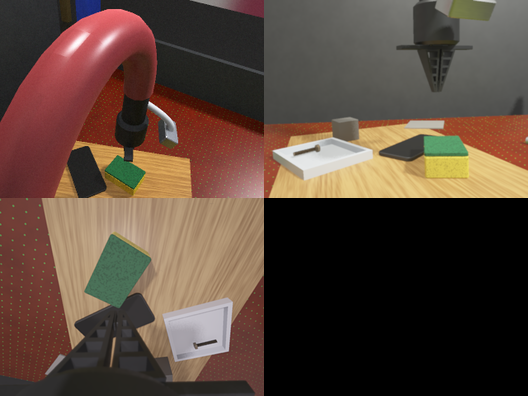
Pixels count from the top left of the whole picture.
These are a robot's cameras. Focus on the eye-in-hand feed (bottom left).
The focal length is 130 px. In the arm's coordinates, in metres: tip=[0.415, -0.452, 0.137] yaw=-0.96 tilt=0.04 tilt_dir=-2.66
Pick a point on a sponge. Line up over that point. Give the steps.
Sponge: pixel (117, 270)
Going straight down, the gripper lands at: (122, 277)
Error right in the picture ≈ -0.006 m
Error up in the picture ≈ 0.010 m
Picture right, in the arm's axes = (cos(yaw), sin(yaw)) = (cos(-0.96), sin(-0.96)) = (0.574, -0.819)
Picture up, in the arm's axes = (-sin(yaw), cos(yaw)) = (0.819, 0.574)
Move = error right · picture right + error up · picture up = -0.006 · (0.574, -0.819) + 0.010 · (0.819, 0.574) = (0.005, 0.011) m
New position = tip + move = (0.415, -0.452) + (0.005, 0.011) = (0.420, -0.441) m
Distance to move = √(0.005² + 0.011²) = 0.012 m
Already lined up (within 0.02 m)? 0.012 < 0.02, so yes
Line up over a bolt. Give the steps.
Bolt: pixel (204, 343)
Going straight down, the gripper lands at: (122, 277)
Error right in the picture ≈ 0.181 m
Error up in the picture ≈ -0.176 m
Picture right, in the arm's axes = (cos(yaw), sin(yaw)) = (cos(-0.96), sin(-0.96)) = (0.574, -0.819)
Picture up, in the arm's axes = (-sin(yaw), cos(yaw)) = (0.819, 0.574)
Move = error right · picture right + error up · picture up = 0.181 · (0.574, -0.819) + (-0.176) · (0.819, 0.574) = (-0.040, -0.249) m
New position = tip + move = (0.415, -0.452) + (-0.040, -0.249) = (0.375, -0.701) m
Distance to move = √((-0.040)² + (-0.249)²) = 0.252 m
Already lined up (within 0.02 m)? 0.252 ≥ 0.02, so no
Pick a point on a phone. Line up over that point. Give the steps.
Phone: pixel (132, 308)
Going straight down, the gripper lands at: (122, 277)
Error right in the picture ≈ 0.015 m
Error up in the picture ≈ -0.076 m
Picture right, in the arm's axes = (cos(yaw), sin(yaw)) = (cos(-0.96), sin(-0.96)) = (0.574, -0.819)
Picture up, in the arm's axes = (-sin(yaw), cos(yaw)) = (0.819, 0.574)
Move = error right · picture right + error up · picture up = 0.015 · (0.574, -0.819) + (-0.076) · (0.819, 0.574) = (-0.054, -0.056) m
New position = tip + move = (0.415, -0.452) + (-0.054, -0.056) = (0.361, -0.508) m
Distance to move = √((-0.054)² + (-0.056)²) = 0.078 m
Already lined up (within 0.02 m)? 0.078 ≥ 0.02, so no
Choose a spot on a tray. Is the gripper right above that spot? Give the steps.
Tray: pixel (199, 329)
Going straight down, the gripper lands at: (122, 277)
Error right in the picture ≈ 0.165 m
Error up in the picture ≈ -0.139 m
Picture right, in the arm's axes = (cos(yaw), sin(yaw)) = (cos(-0.96), sin(-0.96)) = (0.574, -0.819)
Picture up, in the arm's axes = (-sin(yaw), cos(yaw)) = (0.819, 0.574)
Move = error right · picture right + error up · picture up = 0.165 · (0.574, -0.819) + (-0.139) · (0.819, 0.574) = (-0.019, -0.215) m
New position = tip + move = (0.415, -0.452) + (-0.019, -0.215) = (0.396, -0.667) m
Distance to move = √((-0.019)² + (-0.215)²) = 0.216 m
Lined up (within 0.02 m)? 0.216 ≥ 0.02, so no
